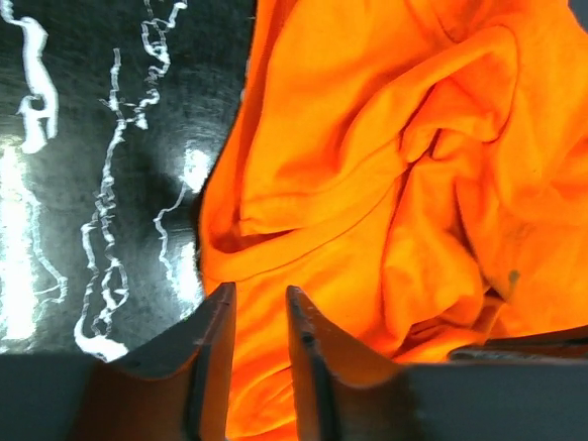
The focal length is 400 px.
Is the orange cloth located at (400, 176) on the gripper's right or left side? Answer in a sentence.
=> From the hand's current position, the orange cloth is to the right.
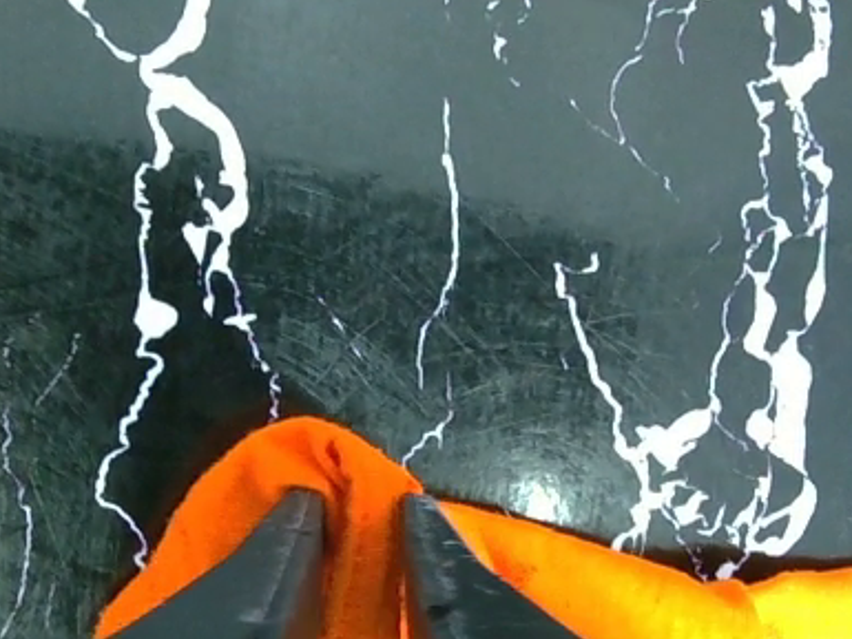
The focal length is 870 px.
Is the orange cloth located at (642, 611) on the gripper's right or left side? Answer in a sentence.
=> From the hand's current position, the orange cloth is to the right.
